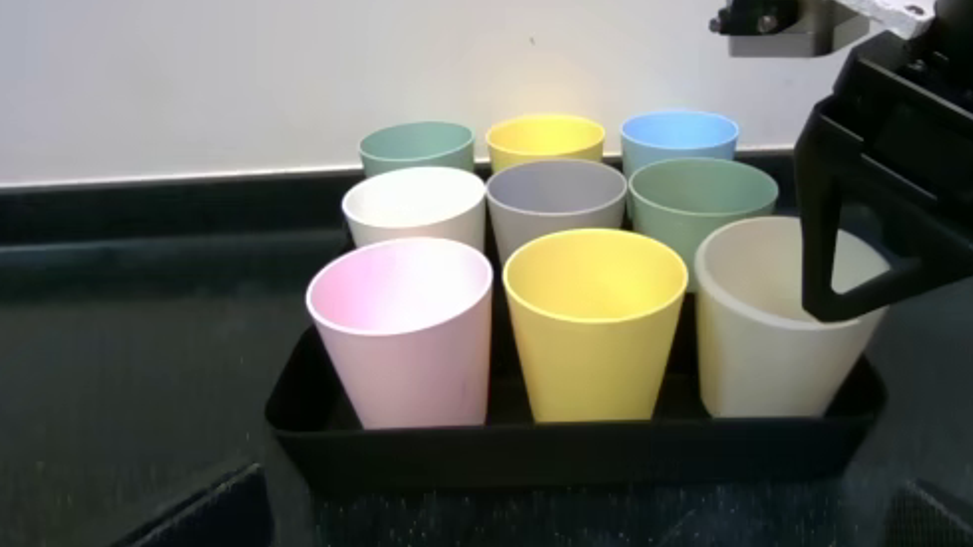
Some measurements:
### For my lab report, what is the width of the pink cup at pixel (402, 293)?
Something like 6.6 centimeters.

